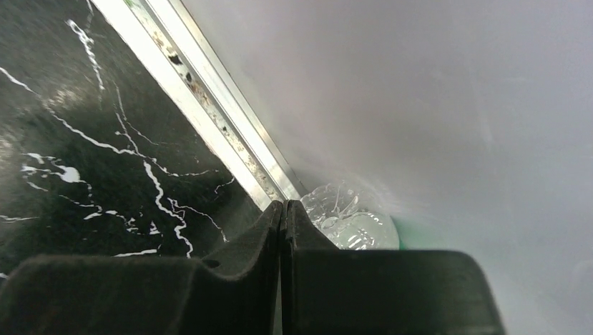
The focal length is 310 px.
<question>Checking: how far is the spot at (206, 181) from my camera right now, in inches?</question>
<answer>6.3</answer>
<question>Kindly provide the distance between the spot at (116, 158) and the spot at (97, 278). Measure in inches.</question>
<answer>4.7</answer>
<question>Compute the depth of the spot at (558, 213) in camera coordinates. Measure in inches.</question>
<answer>4.3</answer>
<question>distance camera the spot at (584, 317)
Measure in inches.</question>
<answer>5.5</answer>
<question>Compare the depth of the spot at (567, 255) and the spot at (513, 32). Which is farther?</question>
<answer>spot at (567, 255)</answer>
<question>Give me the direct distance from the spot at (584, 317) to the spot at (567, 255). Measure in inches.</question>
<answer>1.9</answer>
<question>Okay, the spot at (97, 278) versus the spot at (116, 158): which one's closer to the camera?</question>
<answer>spot at (97, 278)</answer>
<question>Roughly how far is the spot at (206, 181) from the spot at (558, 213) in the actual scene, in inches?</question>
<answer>5.9</answer>
